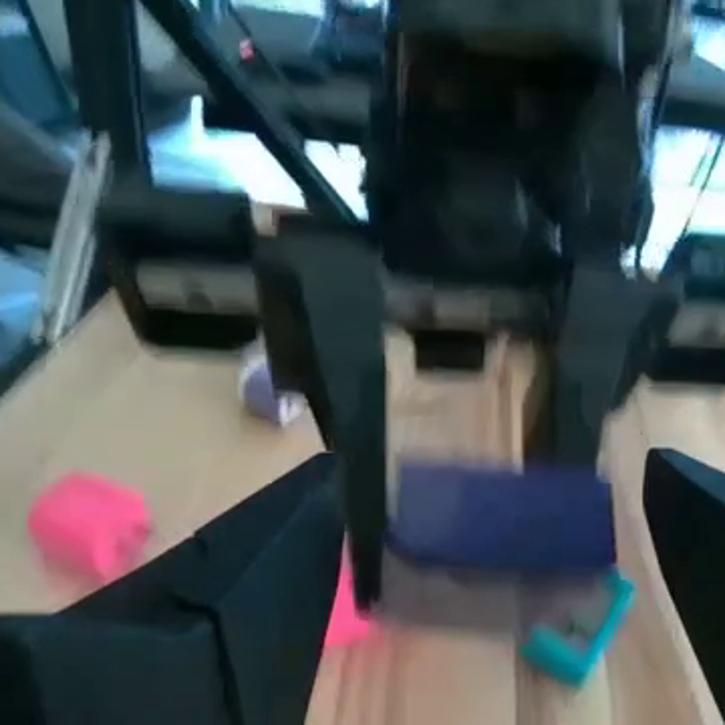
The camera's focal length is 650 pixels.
[request] How far left or right should I steer the arm to line up with the pink charger seen at (91,514), in cm? Count left as positive.
[reply] 17.4
[request] Say the depth of the pink charger seen at (91,514). Use cm.
[reply] 29.7
